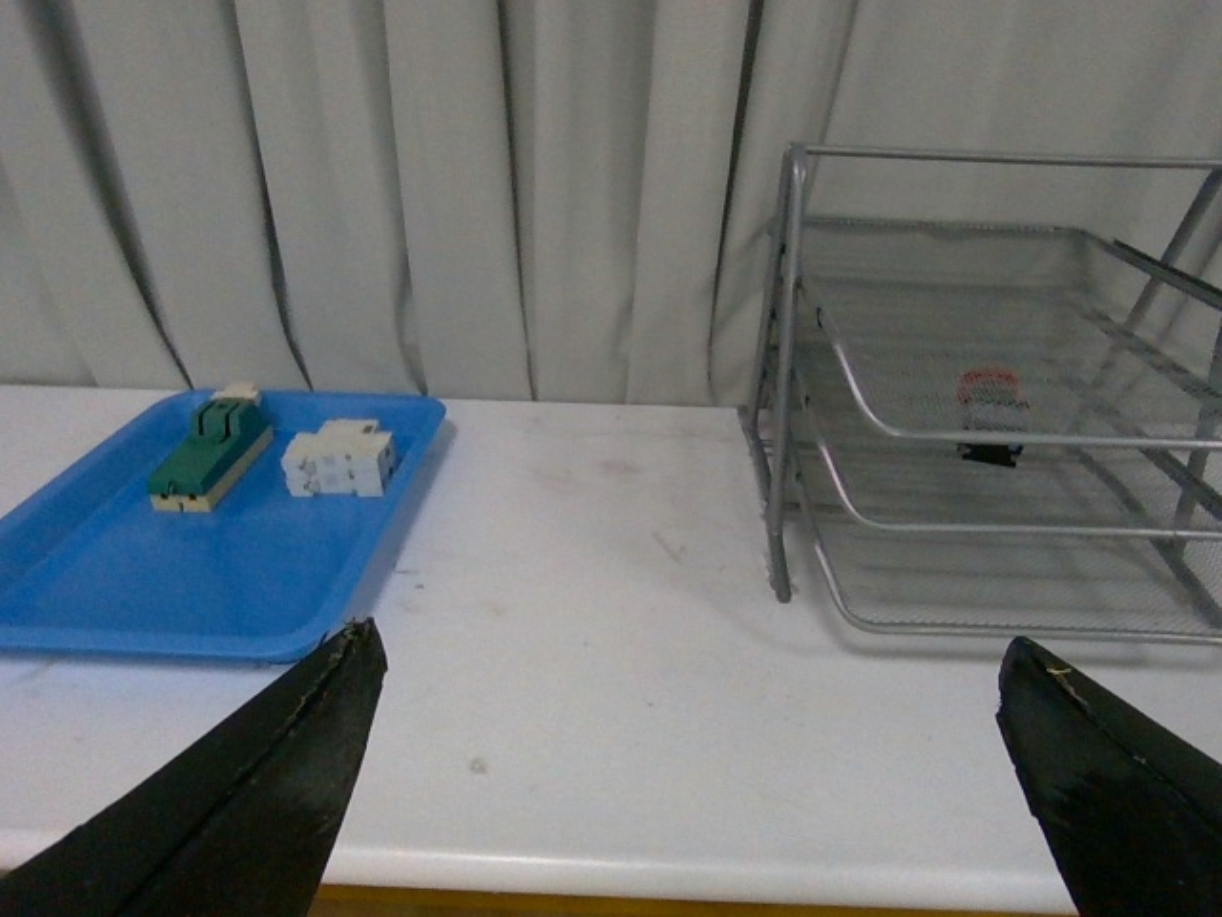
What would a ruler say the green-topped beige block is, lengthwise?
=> 4.7 in.
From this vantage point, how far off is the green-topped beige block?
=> 24.1 in.
